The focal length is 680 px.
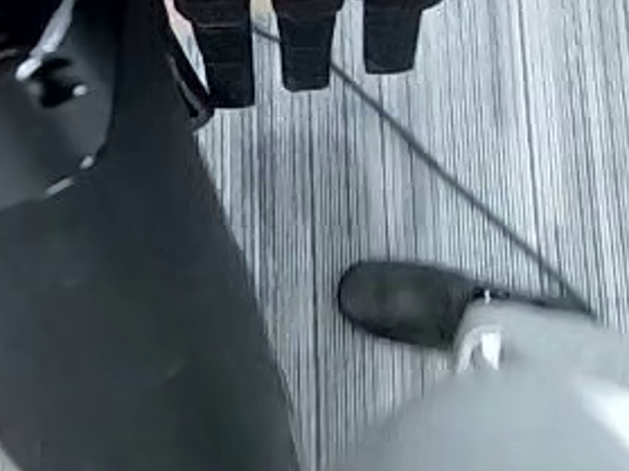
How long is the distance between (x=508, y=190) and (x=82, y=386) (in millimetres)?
562

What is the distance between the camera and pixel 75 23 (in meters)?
0.06

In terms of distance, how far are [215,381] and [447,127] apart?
1.798 ft

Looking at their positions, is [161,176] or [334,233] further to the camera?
[334,233]

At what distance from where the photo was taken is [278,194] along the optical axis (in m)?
0.62

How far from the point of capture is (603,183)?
0.60 m

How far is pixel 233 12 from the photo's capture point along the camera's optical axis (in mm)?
107

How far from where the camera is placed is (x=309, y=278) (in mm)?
620

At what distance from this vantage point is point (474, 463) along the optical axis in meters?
0.22

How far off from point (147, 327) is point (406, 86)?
562mm

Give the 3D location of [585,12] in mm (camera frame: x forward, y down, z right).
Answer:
(605, -194, 229)

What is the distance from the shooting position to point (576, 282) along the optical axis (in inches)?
23.82

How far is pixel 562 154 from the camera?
23.83 inches

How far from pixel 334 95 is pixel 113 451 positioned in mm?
554

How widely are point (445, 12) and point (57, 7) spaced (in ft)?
1.96

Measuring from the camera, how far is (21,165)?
0.06 m

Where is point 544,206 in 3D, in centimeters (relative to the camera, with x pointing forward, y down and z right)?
(60.6, -2.8, 18.8)

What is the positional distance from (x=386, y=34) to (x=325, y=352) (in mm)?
510

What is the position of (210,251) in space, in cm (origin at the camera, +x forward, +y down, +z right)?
(8.6, 0.2, -1.3)
